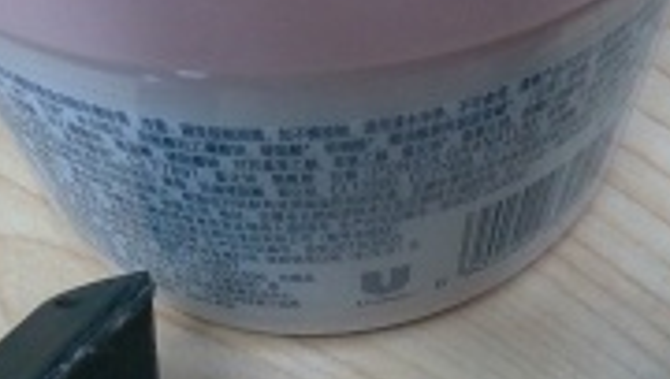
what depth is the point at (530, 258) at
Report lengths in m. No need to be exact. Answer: 0.11 meters
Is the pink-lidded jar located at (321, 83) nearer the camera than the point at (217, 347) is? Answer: yes
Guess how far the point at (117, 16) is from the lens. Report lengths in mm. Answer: 62 millimeters
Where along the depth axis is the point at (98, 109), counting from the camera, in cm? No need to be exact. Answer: 7 centimeters
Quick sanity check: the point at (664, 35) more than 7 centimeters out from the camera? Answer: yes
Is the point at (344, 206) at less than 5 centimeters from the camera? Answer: no
